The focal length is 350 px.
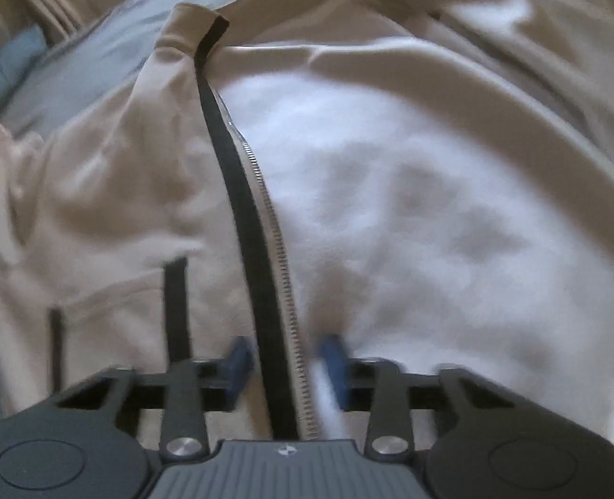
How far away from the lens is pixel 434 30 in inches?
9.25

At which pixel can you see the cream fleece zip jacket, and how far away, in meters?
(433,220), 0.178 meters

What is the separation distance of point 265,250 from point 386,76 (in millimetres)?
160

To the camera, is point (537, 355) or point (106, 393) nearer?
point (106, 393)

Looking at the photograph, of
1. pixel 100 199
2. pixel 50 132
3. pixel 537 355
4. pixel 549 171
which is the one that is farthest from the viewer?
pixel 50 132

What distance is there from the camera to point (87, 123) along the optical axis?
30.0 centimetres

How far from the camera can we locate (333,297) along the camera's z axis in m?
0.172

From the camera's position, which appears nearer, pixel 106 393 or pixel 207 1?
pixel 106 393

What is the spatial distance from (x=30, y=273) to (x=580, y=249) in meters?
0.394

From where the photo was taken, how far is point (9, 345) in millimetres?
209

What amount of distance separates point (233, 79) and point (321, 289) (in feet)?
0.709

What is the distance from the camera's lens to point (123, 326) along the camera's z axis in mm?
198

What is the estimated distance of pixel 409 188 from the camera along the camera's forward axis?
0.190 m

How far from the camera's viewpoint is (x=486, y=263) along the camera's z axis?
0.159 metres

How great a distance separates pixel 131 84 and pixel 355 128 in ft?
0.786

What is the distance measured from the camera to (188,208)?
226mm

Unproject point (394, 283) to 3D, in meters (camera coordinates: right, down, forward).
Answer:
(0.042, 0.016, 0.168)

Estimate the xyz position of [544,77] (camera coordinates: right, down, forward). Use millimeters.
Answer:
(167, -120, 184)
